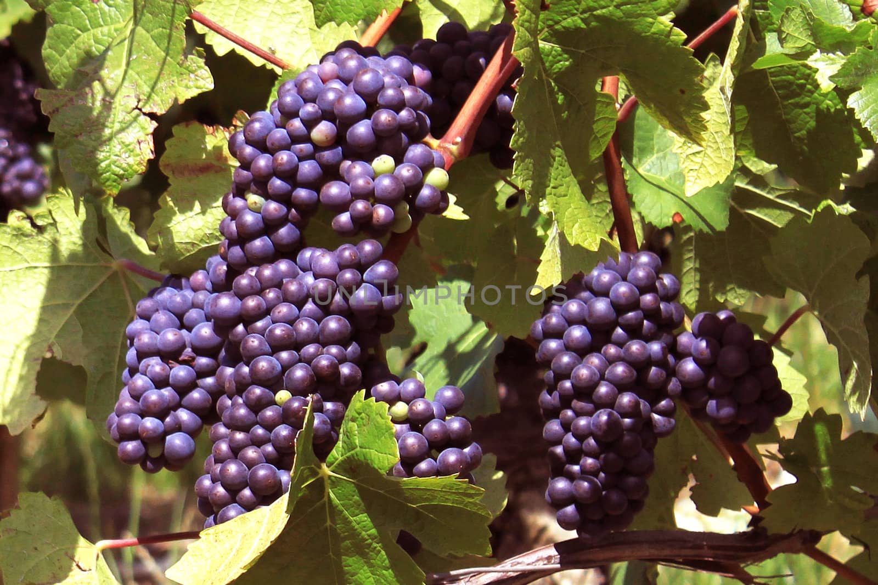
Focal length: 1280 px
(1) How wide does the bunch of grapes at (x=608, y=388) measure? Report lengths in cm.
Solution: about 6.1 cm
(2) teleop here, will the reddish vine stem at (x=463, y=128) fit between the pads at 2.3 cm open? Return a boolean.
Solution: true
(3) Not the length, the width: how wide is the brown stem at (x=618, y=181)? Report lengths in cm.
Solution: about 0.8 cm
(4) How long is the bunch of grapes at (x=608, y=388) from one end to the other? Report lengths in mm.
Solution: about 132 mm
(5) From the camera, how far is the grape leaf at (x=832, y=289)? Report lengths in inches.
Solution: about 24.8 in
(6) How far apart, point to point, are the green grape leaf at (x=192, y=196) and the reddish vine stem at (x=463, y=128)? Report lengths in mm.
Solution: about 171 mm
